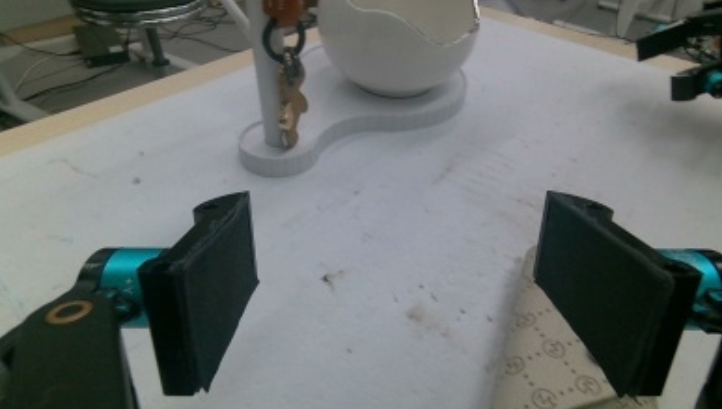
(1) Guess how far point <478, 73> is from the lens. No need to be exact.
Solution: 441 mm.
(2) What's the z-distance of point <83, 208> from the camera? No need to be exact.
Solution: 251 mm.
(3) Could you estimate how far point <635, 204> is from the camera? No need to be exact.
Solution: 287 mm.
(4) Range to point <698, 225>? No need to be exact.
Solution: 274 mm.
(5) How distant is point <15, 47> from point <478, 73>? No need to be exact.
Solution: 2281 mm.
(6) Is point <15, 47> out past 800 mm from the camera? Reply YES or NO.
Solution: YES.
(7) What's the depth to point <480, 64>? No need to be exact.
Solution: 462 mm.
